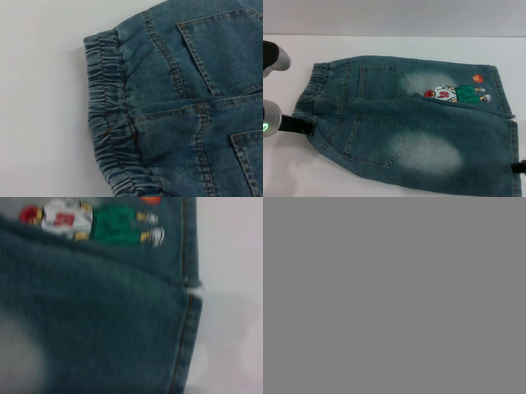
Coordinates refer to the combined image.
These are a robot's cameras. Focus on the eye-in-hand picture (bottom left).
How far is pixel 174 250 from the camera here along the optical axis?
0.283 metres

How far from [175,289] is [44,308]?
0.134 meters

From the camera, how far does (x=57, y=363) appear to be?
0.743ft

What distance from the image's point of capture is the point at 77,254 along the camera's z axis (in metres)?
0.261

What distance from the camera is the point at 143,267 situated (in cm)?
27.1

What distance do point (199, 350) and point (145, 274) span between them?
0.093m

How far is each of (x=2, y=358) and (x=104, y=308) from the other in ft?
0.331

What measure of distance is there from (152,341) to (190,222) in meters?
0.154

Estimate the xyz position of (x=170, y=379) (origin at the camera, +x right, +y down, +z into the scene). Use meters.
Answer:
(0.033, 0.076, 0.230)

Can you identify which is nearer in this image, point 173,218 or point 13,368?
point 13,368

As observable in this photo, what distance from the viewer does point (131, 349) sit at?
23.7cm

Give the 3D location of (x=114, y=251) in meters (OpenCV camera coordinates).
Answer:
(-0.022, -0.050, 0.275)

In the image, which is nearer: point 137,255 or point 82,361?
point 82,361

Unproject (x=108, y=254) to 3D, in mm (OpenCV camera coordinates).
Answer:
(-28, -45, 272)

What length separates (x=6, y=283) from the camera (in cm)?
25.0

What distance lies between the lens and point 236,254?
0.292 meters

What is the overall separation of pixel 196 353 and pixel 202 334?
0.066 ft

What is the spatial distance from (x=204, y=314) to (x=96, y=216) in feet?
0.546

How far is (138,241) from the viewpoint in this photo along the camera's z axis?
0.933 ft

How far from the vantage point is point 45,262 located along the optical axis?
0.827ft
